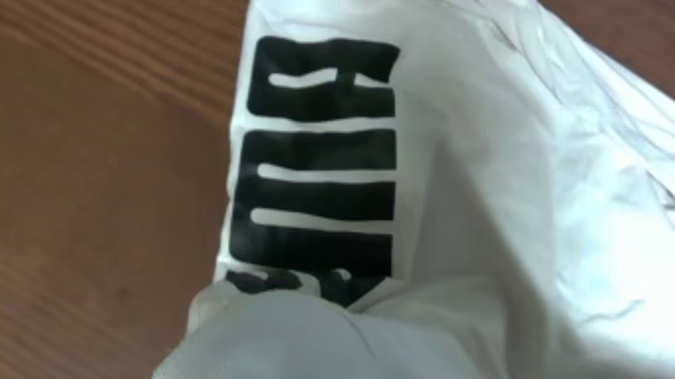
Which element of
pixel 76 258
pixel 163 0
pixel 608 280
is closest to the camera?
pixel 76 258

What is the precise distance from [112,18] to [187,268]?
15.8 centimetres

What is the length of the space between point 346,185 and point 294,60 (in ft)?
0.257

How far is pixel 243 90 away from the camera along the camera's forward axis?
0.355 m

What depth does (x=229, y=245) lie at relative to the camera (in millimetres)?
325

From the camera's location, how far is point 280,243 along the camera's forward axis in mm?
328

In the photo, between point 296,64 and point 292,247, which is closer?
point 292,247

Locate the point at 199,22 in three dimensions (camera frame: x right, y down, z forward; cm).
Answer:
(-8.2, -9.8, 37.7)

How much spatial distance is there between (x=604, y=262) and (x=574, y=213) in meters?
0.030

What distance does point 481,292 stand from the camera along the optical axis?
1.120 feet

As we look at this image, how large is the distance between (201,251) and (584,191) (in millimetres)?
209

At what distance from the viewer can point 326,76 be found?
14.18 inches

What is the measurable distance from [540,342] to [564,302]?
25 mm

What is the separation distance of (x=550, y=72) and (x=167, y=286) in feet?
0.804

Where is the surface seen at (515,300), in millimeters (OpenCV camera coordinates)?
(91, 58, 344)

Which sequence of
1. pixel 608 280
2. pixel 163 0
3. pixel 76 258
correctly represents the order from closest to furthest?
1. pixel 76 258
2. pixel 608 280
3. pixel 163 0

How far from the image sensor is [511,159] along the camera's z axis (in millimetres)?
362

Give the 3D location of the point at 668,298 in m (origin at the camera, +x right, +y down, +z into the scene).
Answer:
(0.170, 0.057, 0.352)

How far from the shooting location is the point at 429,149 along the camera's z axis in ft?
1.175

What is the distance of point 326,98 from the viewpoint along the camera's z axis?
0.355 meters

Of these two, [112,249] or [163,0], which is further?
[163,0]

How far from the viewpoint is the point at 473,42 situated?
0.381 meters
